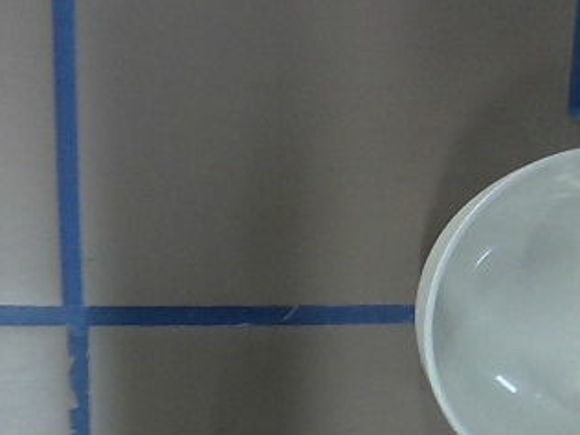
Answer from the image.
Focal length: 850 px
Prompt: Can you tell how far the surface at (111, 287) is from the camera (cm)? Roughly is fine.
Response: It's roughly 40 cm from the lens.

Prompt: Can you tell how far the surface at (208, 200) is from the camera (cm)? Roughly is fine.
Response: It's roughly 41 cm from the lens.

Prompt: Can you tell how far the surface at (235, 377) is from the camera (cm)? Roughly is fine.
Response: It's roughly 42 cm from the lens.

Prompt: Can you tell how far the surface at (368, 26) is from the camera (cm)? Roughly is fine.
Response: It's roughly 41 cm from the lens.

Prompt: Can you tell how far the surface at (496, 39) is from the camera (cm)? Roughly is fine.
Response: It's roughly 42 cm from the lens.

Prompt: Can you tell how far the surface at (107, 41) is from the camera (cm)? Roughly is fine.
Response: It's roughly 39 cm from the lens.

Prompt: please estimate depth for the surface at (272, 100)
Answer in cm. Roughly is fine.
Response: Looks like 41 cm.

